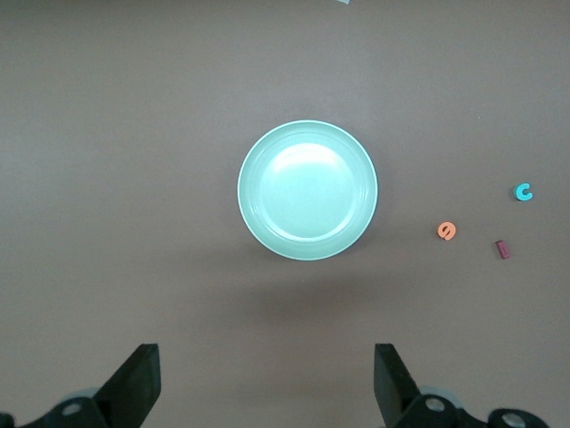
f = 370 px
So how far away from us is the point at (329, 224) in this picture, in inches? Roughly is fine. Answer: About 21 inches.
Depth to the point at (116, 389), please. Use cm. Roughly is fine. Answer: About 12 centimetres.
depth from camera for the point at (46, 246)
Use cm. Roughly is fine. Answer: About 57 centimetres.
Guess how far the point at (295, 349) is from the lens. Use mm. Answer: About 565 millimetres.
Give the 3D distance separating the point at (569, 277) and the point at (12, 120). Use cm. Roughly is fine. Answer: About 87 centimetres.
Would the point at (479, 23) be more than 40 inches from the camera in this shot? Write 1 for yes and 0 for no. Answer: 0
